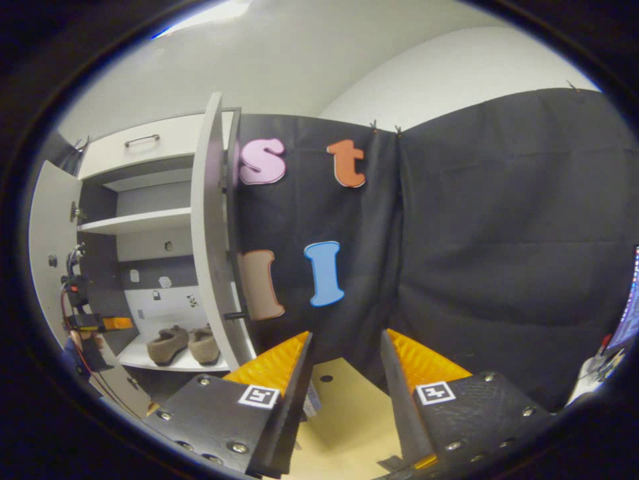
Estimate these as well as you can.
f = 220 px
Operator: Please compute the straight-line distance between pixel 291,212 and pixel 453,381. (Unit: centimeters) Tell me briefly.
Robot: The actual distance between pixel 291,212 and pixel 453,381 is close to 79.9 centimeters.
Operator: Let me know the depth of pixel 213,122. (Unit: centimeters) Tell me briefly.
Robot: Seen from the camera, pixel 213,122 lies at a depth of 20.9 centimeters.
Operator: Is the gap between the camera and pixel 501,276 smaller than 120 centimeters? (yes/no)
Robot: yes
